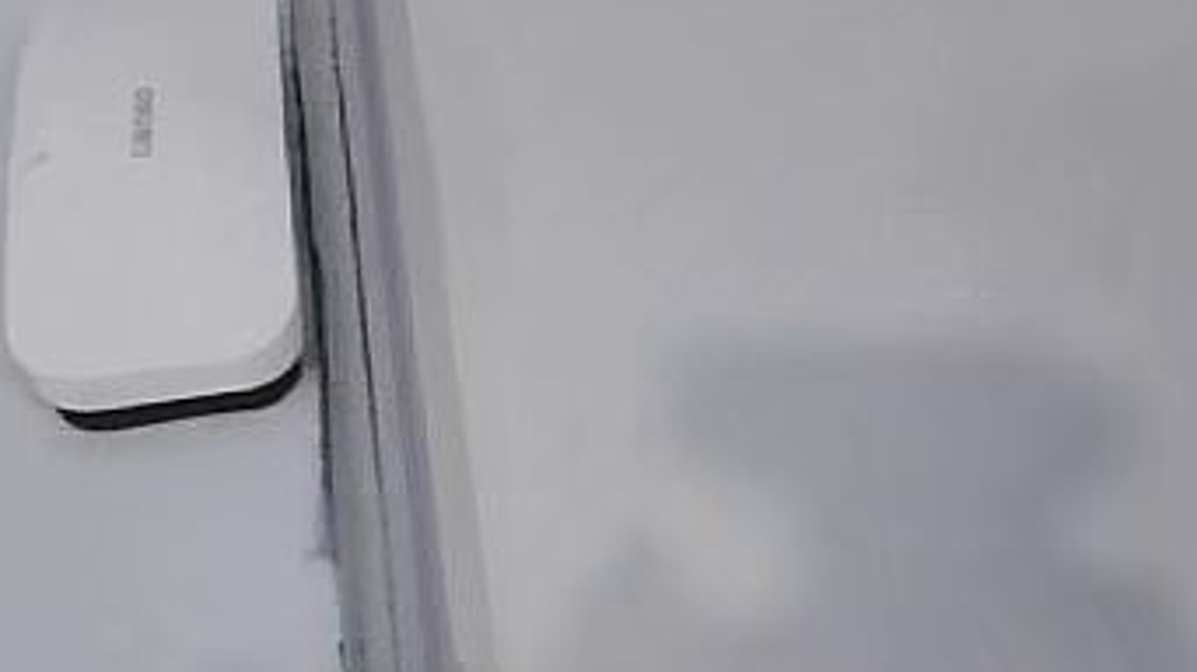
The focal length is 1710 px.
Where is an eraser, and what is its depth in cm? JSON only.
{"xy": [155, 190], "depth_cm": 38.5}
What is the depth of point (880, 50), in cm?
44.1
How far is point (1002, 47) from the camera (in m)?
0.44
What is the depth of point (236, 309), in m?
0.37
